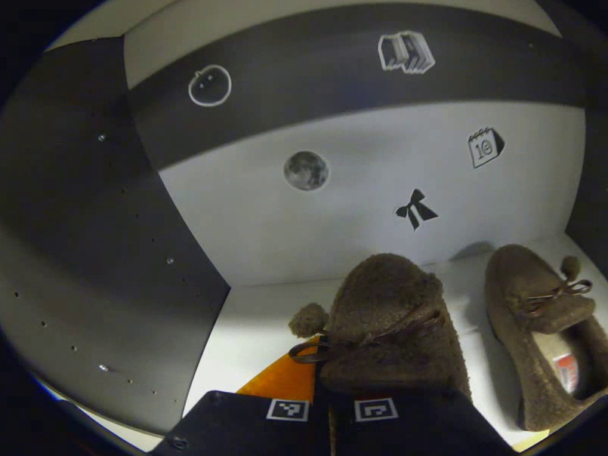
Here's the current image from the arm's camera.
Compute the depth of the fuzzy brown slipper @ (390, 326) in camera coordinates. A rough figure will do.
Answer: 4 inches, roughly.
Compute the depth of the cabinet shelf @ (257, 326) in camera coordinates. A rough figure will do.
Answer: 10 inches, roughly.
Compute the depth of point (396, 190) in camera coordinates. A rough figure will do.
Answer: 8 inches, roughly.
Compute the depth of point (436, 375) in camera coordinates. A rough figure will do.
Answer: 3 inches, roughly.
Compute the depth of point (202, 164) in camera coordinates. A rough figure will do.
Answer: 9 inches, roughly.
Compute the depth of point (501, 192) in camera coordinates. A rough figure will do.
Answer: 7 inches, roughly.
